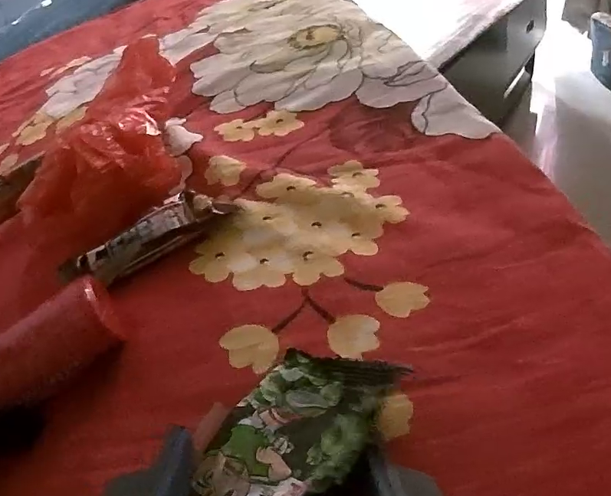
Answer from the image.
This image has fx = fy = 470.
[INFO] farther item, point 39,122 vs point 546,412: point 39,122
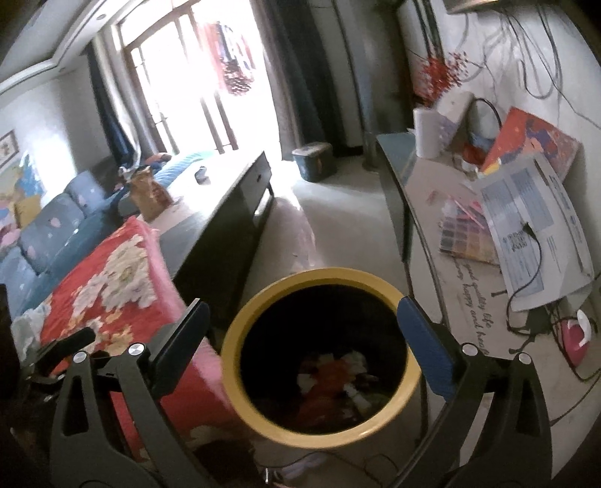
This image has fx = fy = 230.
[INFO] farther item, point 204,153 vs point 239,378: point 204,153
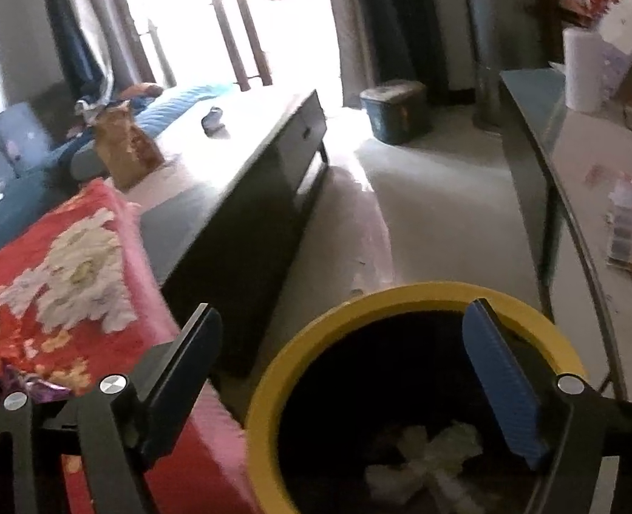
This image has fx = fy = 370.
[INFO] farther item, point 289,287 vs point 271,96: point 271,96
